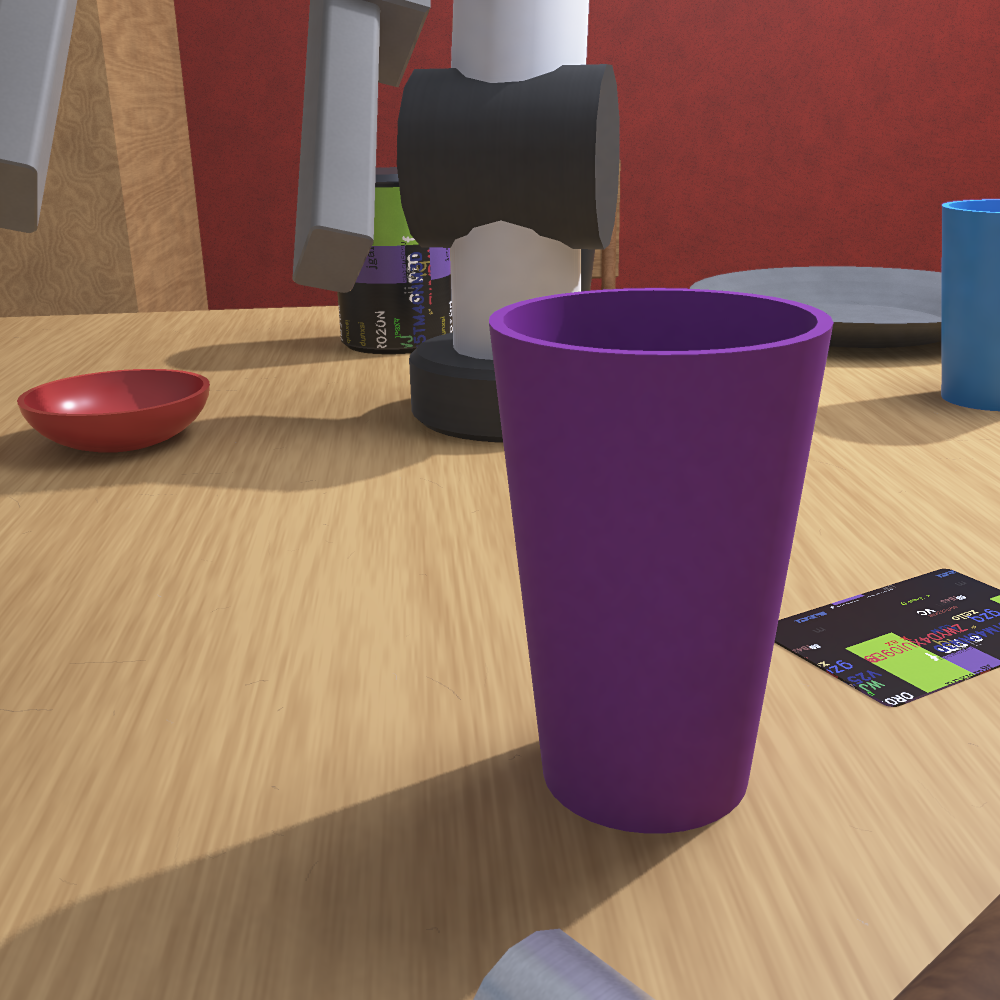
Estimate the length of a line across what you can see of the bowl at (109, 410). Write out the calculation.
Real span ≈ 7.9 cm
Endpoints: (25, 418), (205, 403)
Apparent span = √((205 - 25)² + (418 - 403)²) = 181 px
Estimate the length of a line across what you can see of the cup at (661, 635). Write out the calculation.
Real span ≈ 12.5 cm
Endpoints: (661, 288), (661, 832)
Apparent span = 832 - 288 = 544 px
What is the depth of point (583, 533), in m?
0.221
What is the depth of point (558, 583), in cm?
23.0
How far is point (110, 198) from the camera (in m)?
1.518
